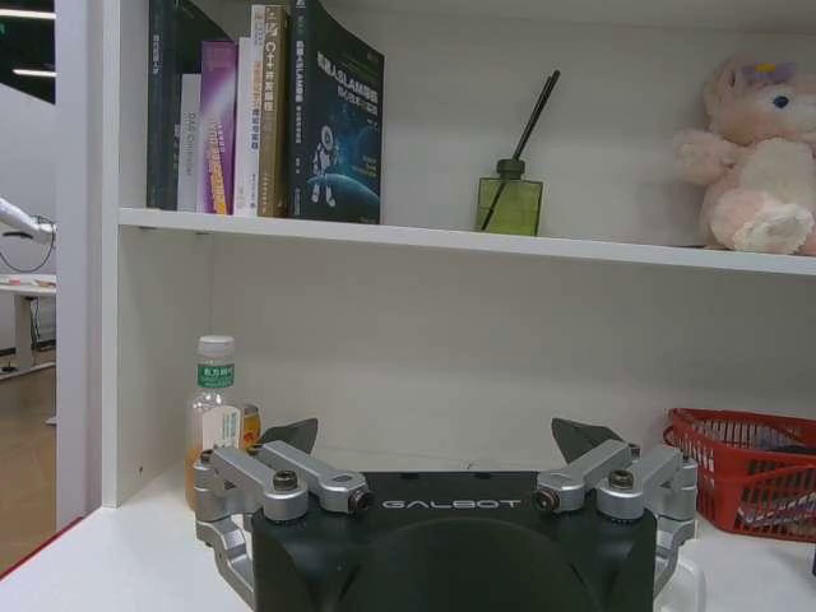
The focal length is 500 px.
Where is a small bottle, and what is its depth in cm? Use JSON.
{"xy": [517, 209], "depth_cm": 70.4}
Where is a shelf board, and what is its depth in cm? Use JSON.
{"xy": [131, 217], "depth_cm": 53.5}
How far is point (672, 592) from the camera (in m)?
0.426
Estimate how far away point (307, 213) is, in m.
0.579
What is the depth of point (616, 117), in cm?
72.2
